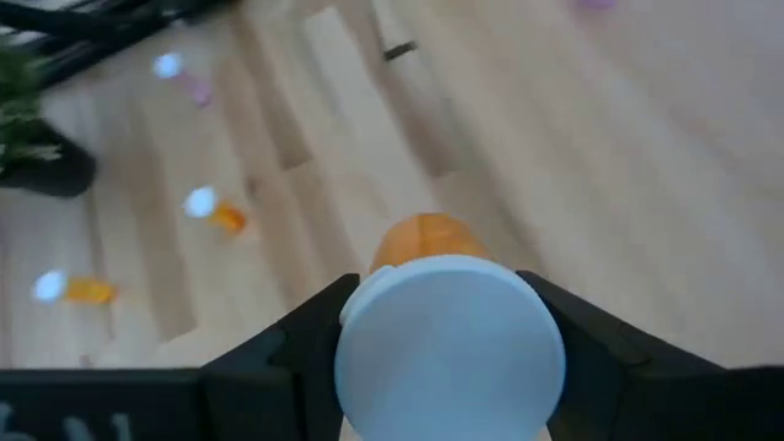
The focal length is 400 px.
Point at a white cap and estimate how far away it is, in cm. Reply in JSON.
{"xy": [200, 203], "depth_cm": 35.7}
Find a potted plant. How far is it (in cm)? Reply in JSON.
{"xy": [37, 152], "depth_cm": 36.3}
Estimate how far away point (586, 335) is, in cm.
7.1
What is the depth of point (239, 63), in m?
0.485
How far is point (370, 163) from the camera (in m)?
0.408
